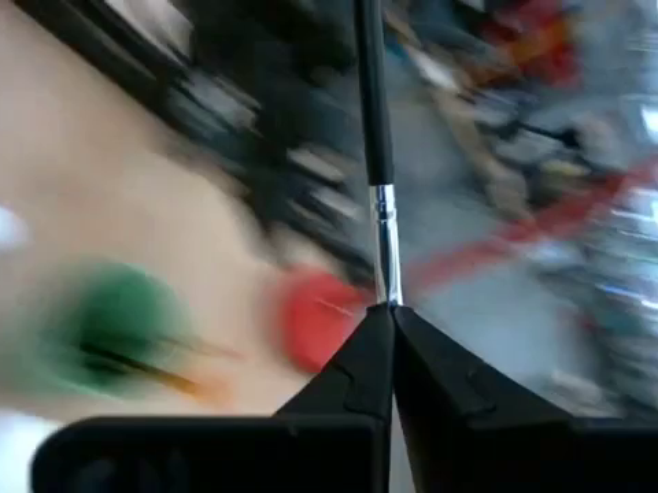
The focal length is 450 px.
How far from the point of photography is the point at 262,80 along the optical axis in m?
0.375

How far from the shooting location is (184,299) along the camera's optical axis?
46.6 centimetres

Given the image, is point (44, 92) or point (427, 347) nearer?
point (427, 347)

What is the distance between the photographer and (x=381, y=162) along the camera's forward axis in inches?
4.13

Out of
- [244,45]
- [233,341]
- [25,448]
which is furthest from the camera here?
[233,341]

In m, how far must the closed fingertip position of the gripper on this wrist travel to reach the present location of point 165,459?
0.078

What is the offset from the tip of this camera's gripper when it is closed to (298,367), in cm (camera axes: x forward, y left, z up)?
(47.4, 5.4, -14.0)

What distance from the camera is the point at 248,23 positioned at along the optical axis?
387 mm

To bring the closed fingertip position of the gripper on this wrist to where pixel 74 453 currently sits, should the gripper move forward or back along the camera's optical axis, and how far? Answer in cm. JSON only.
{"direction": "back", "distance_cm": 7.2}

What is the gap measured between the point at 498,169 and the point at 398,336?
10.104ft

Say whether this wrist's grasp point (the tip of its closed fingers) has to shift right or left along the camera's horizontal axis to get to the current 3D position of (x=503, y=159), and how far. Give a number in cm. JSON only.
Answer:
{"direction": "right", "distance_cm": 114.5}

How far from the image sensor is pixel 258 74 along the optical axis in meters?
0.377

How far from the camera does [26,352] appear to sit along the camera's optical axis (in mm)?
334

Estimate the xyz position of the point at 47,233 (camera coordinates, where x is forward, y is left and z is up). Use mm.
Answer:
(372, 231, 11)

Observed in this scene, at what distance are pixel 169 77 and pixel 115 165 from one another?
0.371 feet

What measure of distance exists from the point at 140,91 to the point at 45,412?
0.326 metres

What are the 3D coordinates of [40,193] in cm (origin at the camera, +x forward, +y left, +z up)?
(37.6, 23.9, 4.4)

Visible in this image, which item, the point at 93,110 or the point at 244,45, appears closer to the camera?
the point at 244,45

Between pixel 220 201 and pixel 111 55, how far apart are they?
18.9cm

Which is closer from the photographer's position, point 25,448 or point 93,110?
point 25,448

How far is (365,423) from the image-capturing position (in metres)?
0.035

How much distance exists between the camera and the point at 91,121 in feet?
1.427

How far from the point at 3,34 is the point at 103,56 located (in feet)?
0.275

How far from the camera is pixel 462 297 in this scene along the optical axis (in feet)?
10.840

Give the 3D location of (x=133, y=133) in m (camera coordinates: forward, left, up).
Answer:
(0.472, 0.204, 0.118)

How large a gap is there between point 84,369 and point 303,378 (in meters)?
0.302

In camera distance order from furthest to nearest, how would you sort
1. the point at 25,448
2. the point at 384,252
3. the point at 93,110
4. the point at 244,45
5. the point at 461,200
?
the point at 461,200, the point at 93,110, the point at 244,45, the point at 25,448, the point at 384,252
